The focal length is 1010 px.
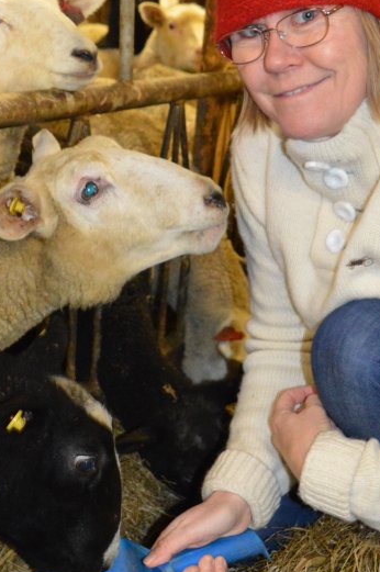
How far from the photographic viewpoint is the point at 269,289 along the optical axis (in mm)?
2627

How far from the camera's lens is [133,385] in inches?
130

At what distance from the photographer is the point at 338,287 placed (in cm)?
232

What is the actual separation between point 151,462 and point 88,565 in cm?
93

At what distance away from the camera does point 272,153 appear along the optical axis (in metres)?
2.46

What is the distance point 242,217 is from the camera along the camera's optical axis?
264 cm

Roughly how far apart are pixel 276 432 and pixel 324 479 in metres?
0.31

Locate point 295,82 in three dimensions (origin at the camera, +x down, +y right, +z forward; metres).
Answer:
(-0.40, 0.21, 2.03)

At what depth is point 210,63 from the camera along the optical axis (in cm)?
487

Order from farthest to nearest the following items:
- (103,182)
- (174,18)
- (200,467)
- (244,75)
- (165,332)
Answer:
(174,18), (165,332), (200,467), (103,182), (244,75)

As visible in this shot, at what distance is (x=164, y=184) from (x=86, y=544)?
0.98 m

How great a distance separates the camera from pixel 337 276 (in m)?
2.31

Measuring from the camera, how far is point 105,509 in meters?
2.39

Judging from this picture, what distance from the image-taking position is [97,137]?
9.58 ft

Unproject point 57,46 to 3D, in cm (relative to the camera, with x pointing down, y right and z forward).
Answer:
(-77, -42, 321)

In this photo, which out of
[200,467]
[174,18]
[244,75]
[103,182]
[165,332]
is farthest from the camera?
[174,18]

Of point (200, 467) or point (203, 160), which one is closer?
point (200, 467)

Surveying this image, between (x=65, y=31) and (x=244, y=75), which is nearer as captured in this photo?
(x=244, y=75)

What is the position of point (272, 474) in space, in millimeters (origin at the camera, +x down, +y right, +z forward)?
(448, 194, 2412)

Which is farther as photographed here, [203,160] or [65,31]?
[203,160]

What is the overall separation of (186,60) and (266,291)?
12.3ft

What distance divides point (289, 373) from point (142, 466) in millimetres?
1032

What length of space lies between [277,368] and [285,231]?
1.30 feet
